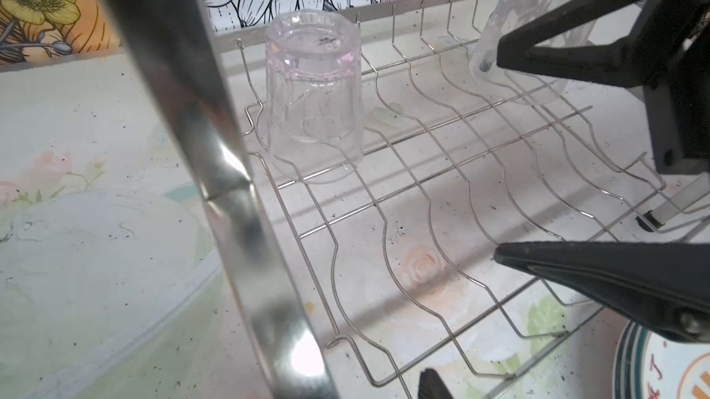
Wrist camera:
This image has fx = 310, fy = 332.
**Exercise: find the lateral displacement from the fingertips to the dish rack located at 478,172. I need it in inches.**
4.2 in right

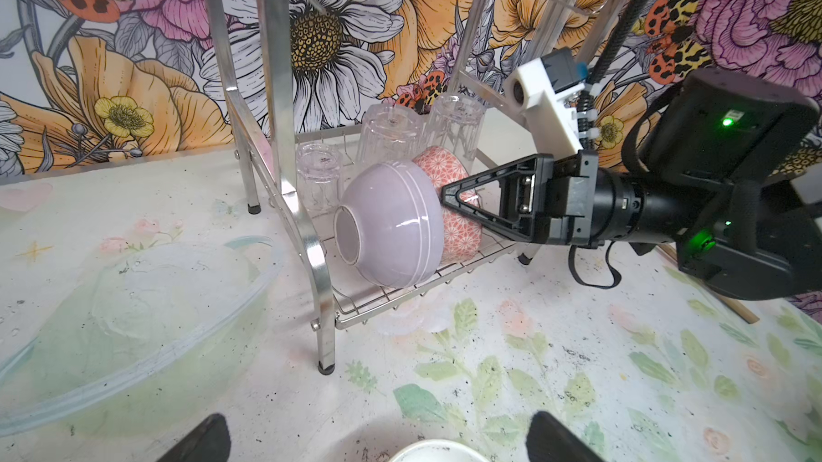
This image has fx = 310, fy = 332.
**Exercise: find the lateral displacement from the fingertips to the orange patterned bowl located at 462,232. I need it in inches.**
3.0 in right

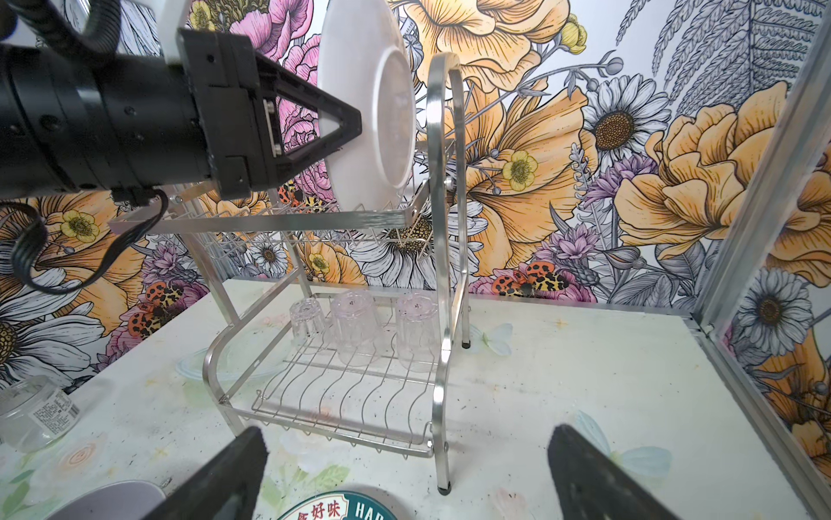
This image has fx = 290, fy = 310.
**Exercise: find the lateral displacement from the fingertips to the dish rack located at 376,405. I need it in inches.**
1.8 in left

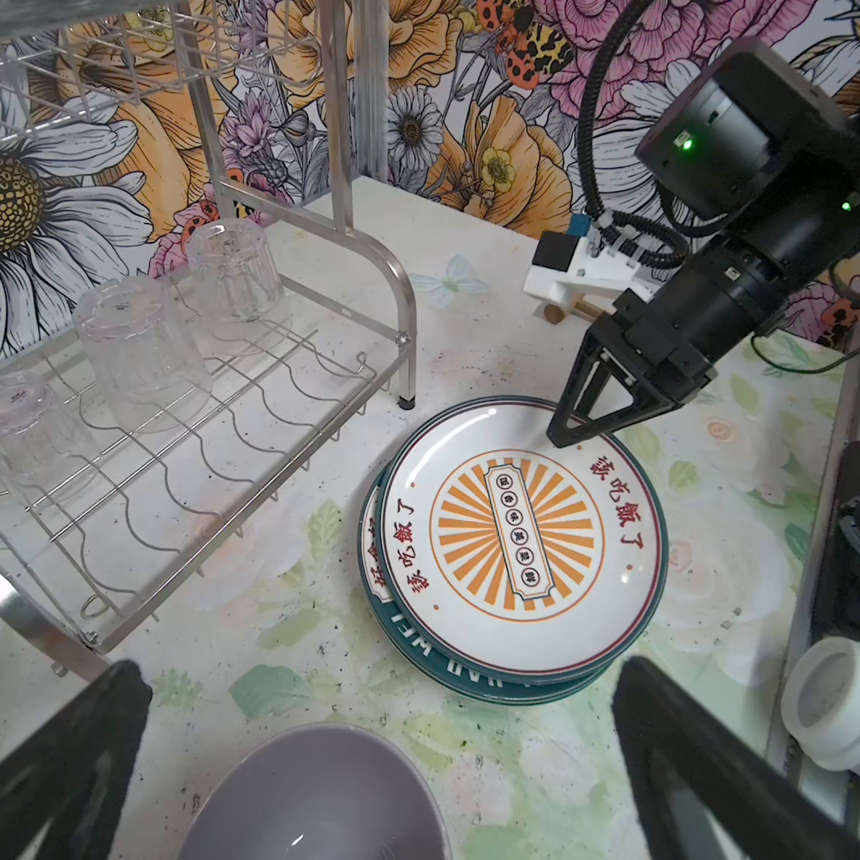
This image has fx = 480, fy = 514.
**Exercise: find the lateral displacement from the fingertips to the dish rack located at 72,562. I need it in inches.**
9.2 in left

